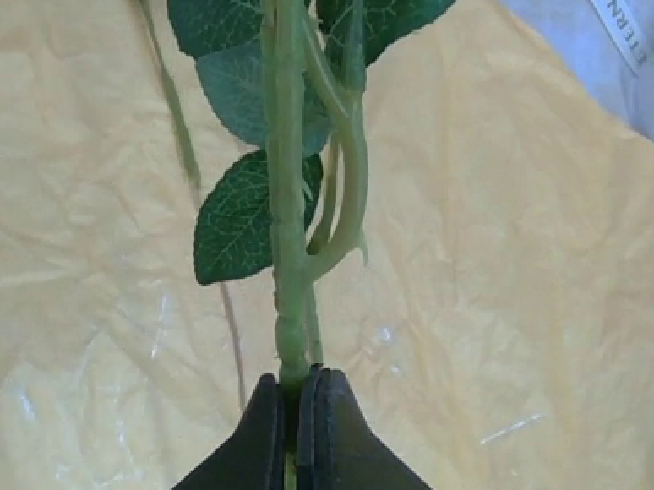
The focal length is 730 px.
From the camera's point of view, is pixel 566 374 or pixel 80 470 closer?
pixel 80 470

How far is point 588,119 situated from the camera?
1.454 feet

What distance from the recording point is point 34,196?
11.80 inches

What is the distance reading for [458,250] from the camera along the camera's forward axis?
15.24 inches

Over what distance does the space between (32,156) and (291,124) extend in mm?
210

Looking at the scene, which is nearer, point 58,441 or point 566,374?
point 58,441

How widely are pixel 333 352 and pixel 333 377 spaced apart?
0.21m

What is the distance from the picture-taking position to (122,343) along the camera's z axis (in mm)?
305

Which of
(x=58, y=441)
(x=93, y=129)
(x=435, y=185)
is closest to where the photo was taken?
(x=58, y=441)

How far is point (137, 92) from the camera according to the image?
1.062 ft

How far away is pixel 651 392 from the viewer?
405 millimetres

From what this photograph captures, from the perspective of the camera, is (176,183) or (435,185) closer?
(176,183)

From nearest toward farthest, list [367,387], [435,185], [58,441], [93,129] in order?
[58,441] < [93,129] < [367,387] < [435,185]

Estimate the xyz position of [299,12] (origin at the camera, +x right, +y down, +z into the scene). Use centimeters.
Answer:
(-0.5, -3.8, 12.4)

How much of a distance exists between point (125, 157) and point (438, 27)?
18.6 cm

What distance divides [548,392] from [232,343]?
178mm

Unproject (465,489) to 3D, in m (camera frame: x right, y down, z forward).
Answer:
(0.072, 0.127, 0.373)

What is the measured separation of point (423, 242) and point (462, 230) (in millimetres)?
26

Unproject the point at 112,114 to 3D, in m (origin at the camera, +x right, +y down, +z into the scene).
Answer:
(-0.093, -0.056, 0.318)

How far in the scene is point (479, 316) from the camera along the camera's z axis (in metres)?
0.39

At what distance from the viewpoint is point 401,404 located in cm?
36.3

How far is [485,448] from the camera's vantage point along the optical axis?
1.248 ft

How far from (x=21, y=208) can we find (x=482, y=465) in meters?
0.26
